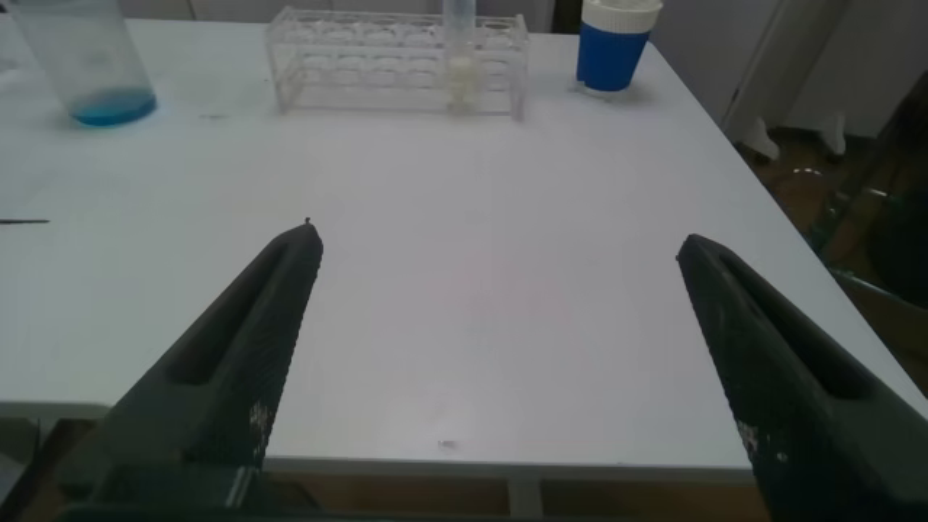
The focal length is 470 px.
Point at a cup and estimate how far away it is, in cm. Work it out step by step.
Pixel: (619, 21)
Opposite edges: (581, 42), (643, 48)
Apparent size = sqrt((643 - 581)**2 + (48 - 42)**2) = 62 px
Actual size ~ 6.2 cm
Distance from the camera = focal length * actual size / apparent size = 470 * 6.2 / 62 = 47.0 cm
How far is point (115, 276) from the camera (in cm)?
30.3
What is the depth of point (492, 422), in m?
0.238
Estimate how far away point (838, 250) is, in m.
1.361
